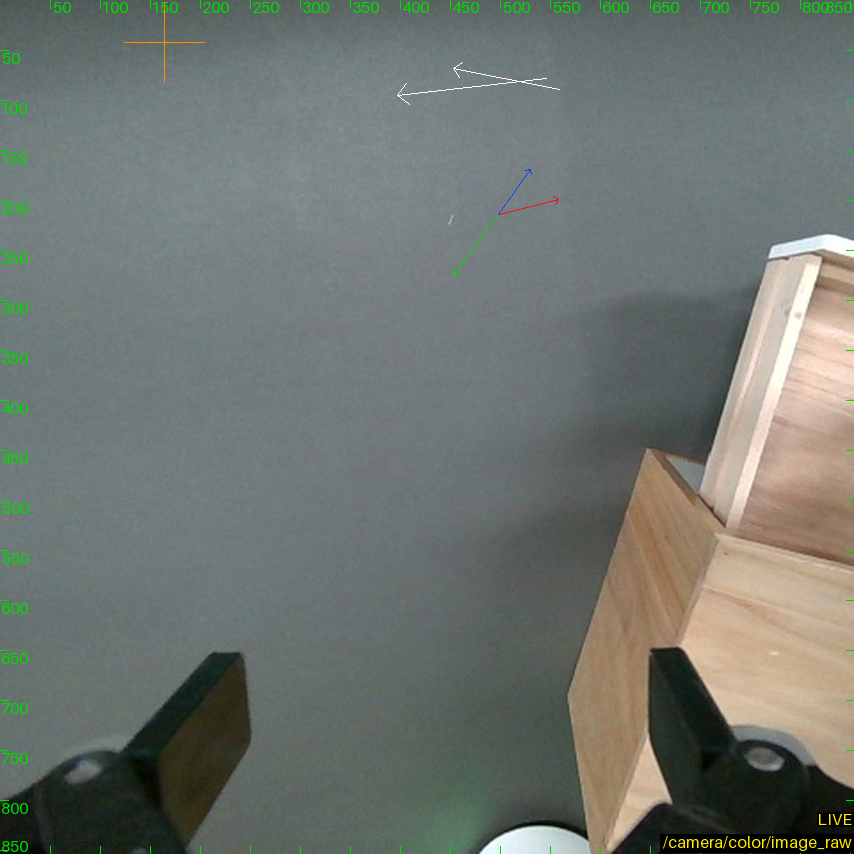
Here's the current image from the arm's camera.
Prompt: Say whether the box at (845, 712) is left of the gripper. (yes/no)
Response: No

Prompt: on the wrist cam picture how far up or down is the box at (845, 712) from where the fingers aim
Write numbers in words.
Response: Down by thirteen centimetres

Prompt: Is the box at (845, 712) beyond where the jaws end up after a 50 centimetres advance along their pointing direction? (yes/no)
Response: No

